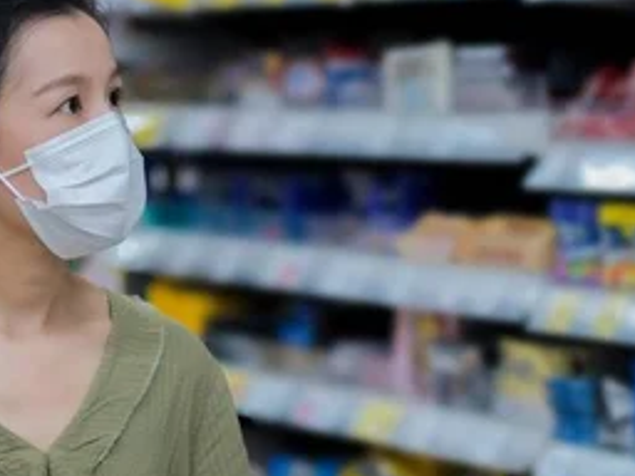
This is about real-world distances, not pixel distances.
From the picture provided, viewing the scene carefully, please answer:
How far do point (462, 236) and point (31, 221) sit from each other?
2.02m

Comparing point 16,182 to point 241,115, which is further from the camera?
point 241,115

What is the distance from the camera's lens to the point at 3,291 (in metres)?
1.94

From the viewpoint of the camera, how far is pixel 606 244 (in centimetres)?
354

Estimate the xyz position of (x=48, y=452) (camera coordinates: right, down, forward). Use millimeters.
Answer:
(-220, 175, 1822)

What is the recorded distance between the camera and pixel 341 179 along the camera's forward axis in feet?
14.7

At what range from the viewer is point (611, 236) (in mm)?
3528

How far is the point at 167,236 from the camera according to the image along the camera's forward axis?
182 inches

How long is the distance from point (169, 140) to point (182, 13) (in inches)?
15.7

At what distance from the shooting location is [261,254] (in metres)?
4.29

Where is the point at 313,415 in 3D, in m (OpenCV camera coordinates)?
(-0.01, 0.33, 4.12)

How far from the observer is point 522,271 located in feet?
12.3

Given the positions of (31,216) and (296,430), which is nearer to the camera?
(31,216)

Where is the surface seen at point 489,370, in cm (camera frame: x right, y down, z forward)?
(31, 24, 398)

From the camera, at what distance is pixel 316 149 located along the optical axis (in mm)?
4061

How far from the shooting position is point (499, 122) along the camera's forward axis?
3729mm

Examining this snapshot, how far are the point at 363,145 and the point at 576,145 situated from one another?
515 millimetres

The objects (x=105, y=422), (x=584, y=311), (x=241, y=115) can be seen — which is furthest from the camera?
(x=241, y=115)

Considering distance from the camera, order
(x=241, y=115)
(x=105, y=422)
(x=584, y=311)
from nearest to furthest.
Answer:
(x=105, y=422)
(x=584, y=311)
(x=241, y=115)

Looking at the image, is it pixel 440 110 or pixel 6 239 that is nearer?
pixel 6 239

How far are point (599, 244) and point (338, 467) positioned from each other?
987mm

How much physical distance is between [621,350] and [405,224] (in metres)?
0.58

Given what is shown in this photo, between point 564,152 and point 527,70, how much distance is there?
32 cm
